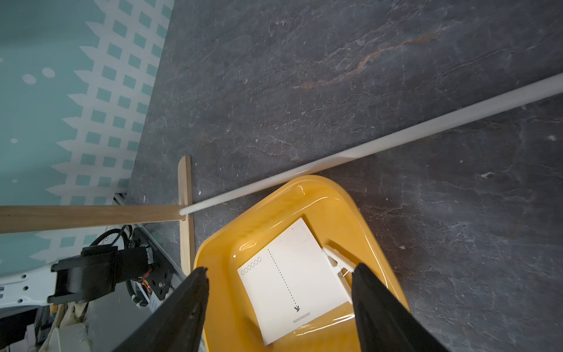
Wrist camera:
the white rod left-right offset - 3 inches right
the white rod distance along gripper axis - 6 inches
